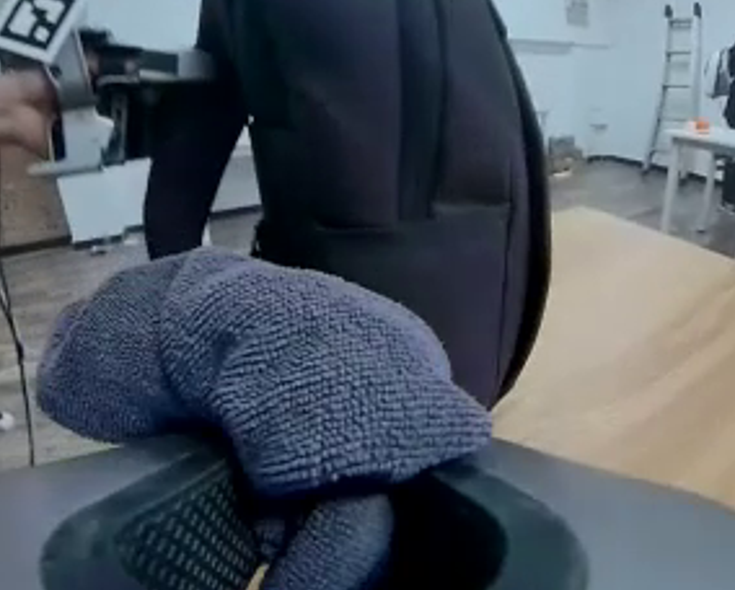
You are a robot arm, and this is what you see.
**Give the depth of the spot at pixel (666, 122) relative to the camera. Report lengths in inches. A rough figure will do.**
about 142 in

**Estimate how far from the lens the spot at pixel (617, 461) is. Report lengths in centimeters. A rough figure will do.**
about 28 cm

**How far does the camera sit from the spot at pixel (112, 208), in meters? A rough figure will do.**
about 2.68 m

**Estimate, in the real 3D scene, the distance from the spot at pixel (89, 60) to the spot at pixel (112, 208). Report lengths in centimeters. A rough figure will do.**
about 310 cm

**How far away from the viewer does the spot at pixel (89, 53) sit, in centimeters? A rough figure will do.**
about 21 cm

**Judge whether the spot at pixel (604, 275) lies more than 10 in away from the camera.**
yes

